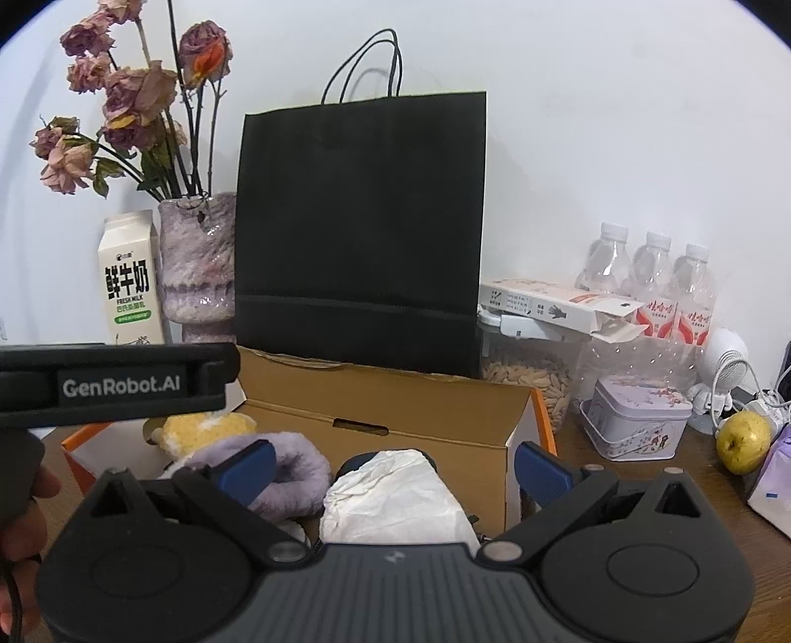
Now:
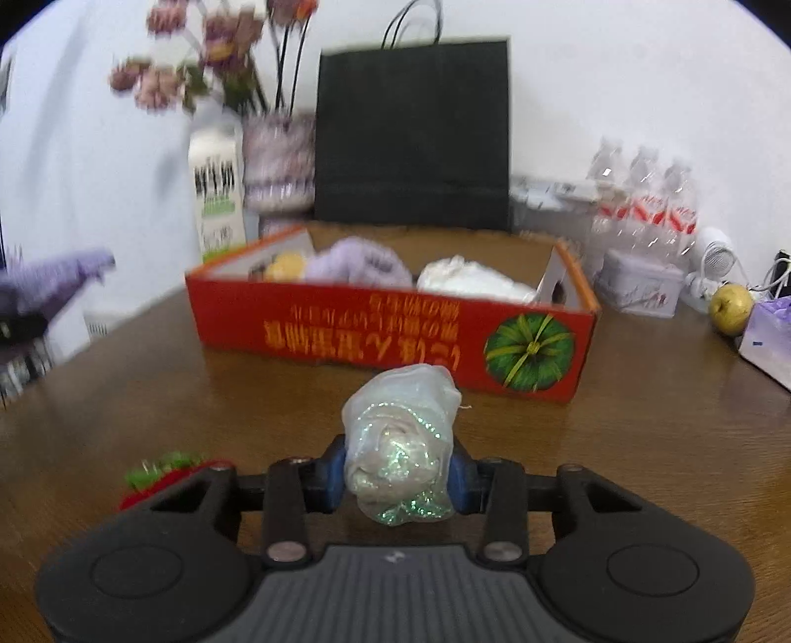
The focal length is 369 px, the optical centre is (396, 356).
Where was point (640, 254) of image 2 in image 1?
[639, 379]
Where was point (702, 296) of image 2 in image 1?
[707, 411]
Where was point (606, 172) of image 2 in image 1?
[606, 271]
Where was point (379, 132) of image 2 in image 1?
[309, 229]
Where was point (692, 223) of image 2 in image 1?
[705, 330]
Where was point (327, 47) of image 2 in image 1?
[266, 104]
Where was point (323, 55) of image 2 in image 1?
[248, 115]
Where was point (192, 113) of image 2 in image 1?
[104, 195]
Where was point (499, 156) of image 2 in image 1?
[465, 267]
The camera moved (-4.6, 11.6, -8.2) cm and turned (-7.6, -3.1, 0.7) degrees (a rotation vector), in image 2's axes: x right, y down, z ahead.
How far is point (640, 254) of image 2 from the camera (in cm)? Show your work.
Same point in image 1: (639, 379)
Lens distortion: too large to triangulate
Depth by eye ≈ 42.0 cm
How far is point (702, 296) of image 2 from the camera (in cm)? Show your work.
Same point in image 1: (707, 411)
Lens distortion: too large to triangulate
Depth by eye ≈ 40.5 cm
